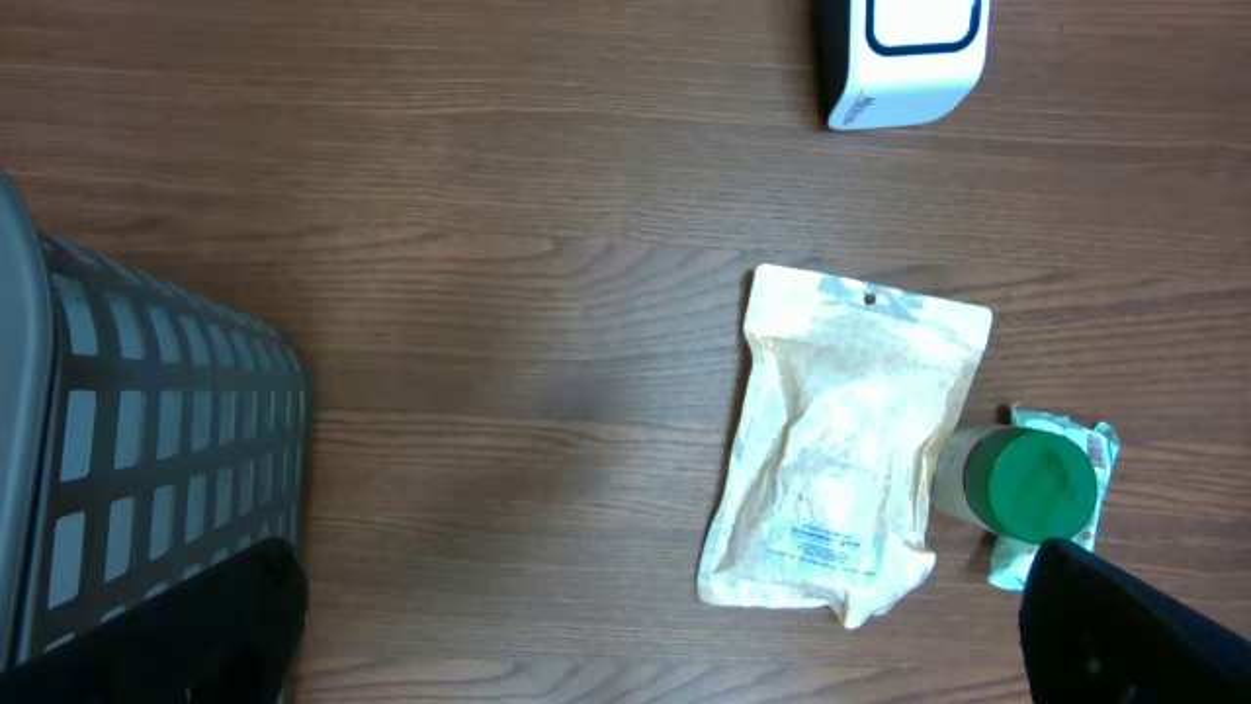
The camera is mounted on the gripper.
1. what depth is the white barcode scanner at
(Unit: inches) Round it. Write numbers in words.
Fifteen inches.
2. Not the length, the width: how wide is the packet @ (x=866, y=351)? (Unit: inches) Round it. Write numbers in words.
Five inches.
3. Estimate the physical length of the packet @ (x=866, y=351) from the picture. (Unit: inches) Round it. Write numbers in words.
Nine inches.
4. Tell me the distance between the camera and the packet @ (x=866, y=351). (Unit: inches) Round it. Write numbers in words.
Sixteen inches.
